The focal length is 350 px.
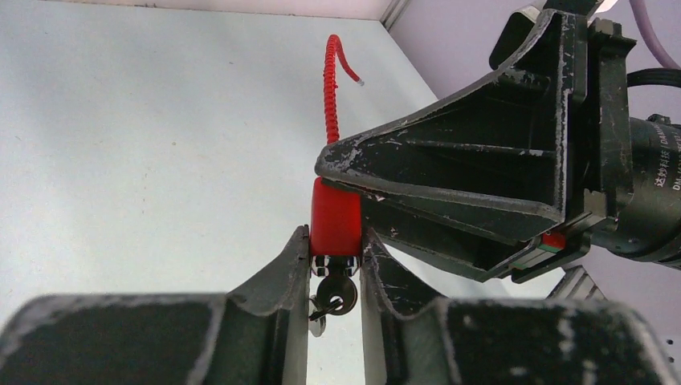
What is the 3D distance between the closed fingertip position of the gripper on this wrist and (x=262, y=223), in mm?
298

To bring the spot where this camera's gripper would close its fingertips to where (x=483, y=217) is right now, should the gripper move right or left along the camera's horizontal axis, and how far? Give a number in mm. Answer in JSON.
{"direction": "right", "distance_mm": 47}

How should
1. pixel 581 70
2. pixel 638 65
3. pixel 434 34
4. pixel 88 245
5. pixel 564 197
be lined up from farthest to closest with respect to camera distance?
pixel 434 34, pixel 638 65, pixel 88 245, pixel 581 70, pixel 564 197

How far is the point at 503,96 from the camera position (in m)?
0.14

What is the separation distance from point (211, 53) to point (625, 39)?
534 millimetres

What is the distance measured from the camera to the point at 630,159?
114 millimetres

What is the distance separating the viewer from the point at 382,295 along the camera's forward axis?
0.08 meters

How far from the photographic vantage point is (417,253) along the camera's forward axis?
0.16 m

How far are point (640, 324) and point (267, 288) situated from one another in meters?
0.07

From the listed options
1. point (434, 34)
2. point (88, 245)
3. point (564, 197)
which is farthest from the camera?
point (434, 34)

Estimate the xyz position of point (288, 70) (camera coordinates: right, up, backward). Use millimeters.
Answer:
(-95, 212, -600)

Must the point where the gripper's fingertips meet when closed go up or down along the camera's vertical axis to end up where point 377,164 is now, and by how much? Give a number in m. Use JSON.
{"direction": "up", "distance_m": 0.029}

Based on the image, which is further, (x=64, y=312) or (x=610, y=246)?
(x=610, y=246)

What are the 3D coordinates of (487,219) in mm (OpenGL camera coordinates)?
(47, -9, -112)

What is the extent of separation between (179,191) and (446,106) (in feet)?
1.17

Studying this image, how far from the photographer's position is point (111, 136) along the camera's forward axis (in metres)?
0.40

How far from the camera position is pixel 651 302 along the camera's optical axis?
0.64 m

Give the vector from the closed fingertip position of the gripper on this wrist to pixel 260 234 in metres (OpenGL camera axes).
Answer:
(-0.099, -0.032, -0.273)

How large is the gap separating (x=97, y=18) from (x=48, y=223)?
1.016ft

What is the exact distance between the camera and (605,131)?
0.389ft

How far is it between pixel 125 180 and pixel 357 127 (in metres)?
0.36

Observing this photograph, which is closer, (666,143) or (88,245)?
(666,143)

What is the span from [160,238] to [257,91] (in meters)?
0.28

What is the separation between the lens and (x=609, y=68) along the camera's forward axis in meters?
0.13

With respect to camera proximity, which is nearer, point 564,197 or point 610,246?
point 564,197

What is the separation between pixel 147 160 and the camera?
0.40 m

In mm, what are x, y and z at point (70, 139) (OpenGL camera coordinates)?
(-298, 59, -373)
